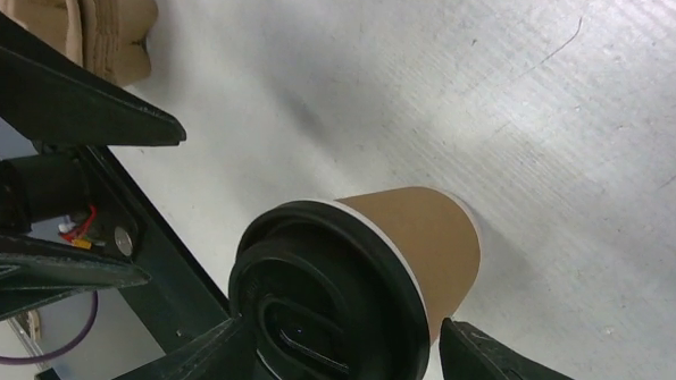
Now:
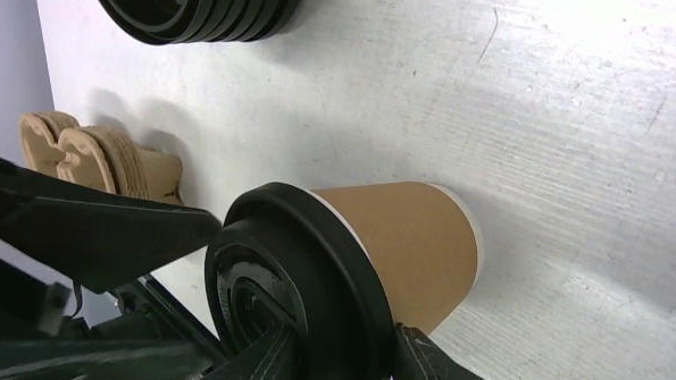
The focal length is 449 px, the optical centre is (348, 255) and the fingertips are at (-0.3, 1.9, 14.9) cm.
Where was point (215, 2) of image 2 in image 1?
out of view
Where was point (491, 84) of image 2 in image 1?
[545, 88]
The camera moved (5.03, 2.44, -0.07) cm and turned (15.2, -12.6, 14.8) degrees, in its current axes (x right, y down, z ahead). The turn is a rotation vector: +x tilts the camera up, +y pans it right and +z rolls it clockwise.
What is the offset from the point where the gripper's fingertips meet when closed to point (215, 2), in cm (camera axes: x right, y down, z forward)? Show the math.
In image 1: out of view, so can't triangulate
Estimated depth ≈ 18.8 cm
Right of the camera ≈ -5.7 cm
Down from the camera ≈ -10.8 cm
Offset = (right, down, depth) - fingertips = (-5.7, -10.8, 18.8) - (-0.3, 1.9, 14.9) = (-5.4, -12.7, 3.9) cm
Is that point where the fingertips would close? no
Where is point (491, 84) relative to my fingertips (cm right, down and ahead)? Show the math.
In image 1: (545, 88)
Lens distortion: small
Without the rotation = (545, 88) rotated by (-15.2, 12.6, -14.8) degrees = (616, 144)
Shift in x = 616 - 491 = 125 px
Pixels from centre = 616 - 348 = 268 px
Depth = (focal length · move right - pixels from centre · move ahead) / shift = (449 · 5.03 - 268 · (-0.07)) / 125 = (2258.47 - (-18.76)) / 125 = 2277.23 / 125 = 18.2 cm
Right of the camera = (x - centre x) · depth / focal length = (491 - 348) · 18.2 / 449 = 5.8 cm
Down from the camera = (y - centre y) · depth / focal length = (84 - 255) · 18.2 / 449 = -6.9 cm
Offset = (right, down, depth) - fingertips = (5.8, -6.9, 18.2) - (-0.3, 1.9, 14.9) = (6.1, -8.8, 3.3) cm
Is that point where the fingertips would close? no
